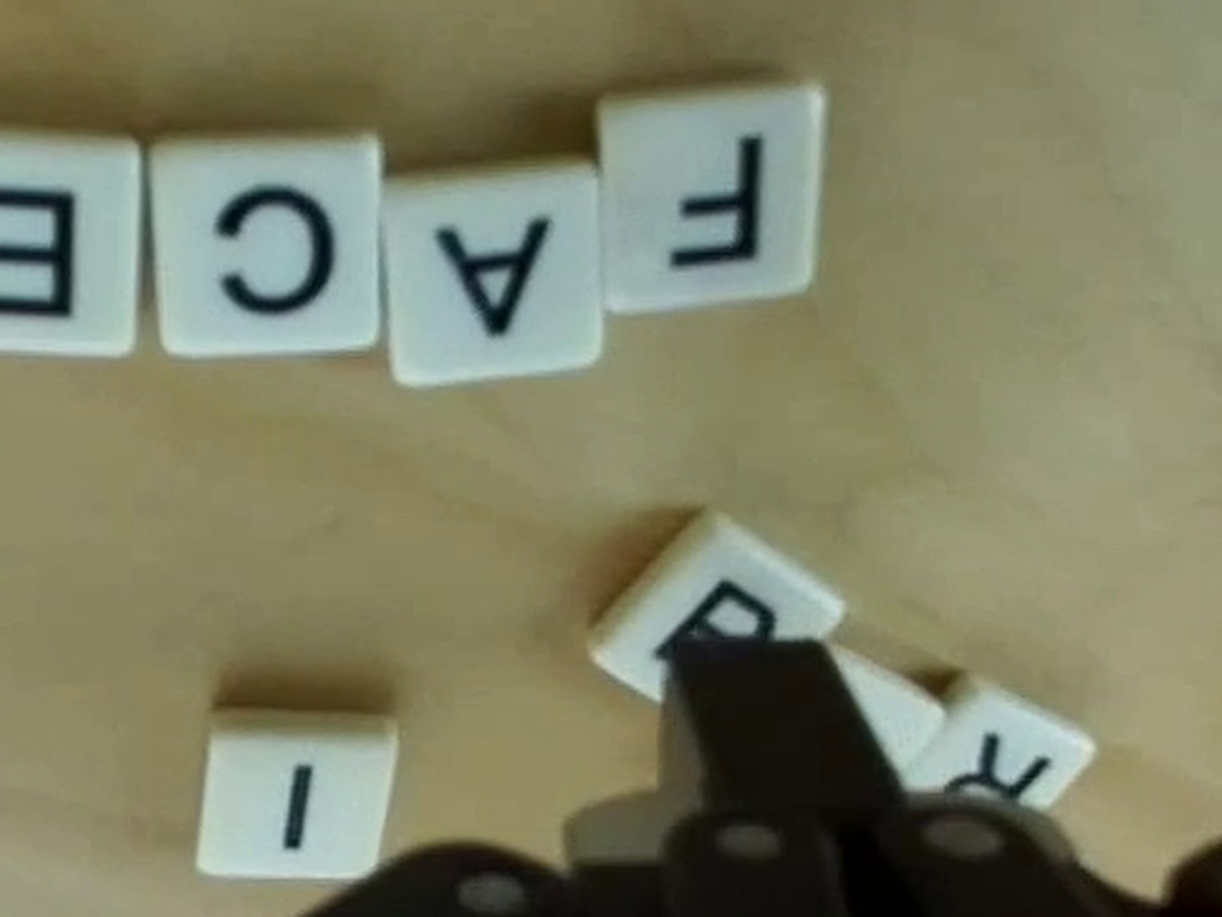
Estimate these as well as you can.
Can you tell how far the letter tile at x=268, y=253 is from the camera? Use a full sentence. The letter tile at x=268, y=253 has a depth from the camera of 154 millimeters.
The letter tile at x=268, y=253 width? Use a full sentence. The estimated width of the letter tile at x=268, y=253 is 19 millimeters.
